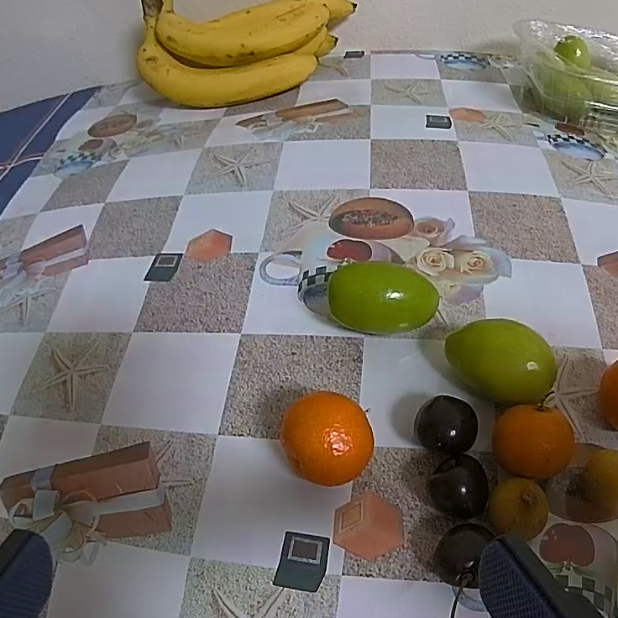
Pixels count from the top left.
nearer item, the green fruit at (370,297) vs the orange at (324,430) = The orange.
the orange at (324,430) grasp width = 4 centimeters.
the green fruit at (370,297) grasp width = 4 centimeters.
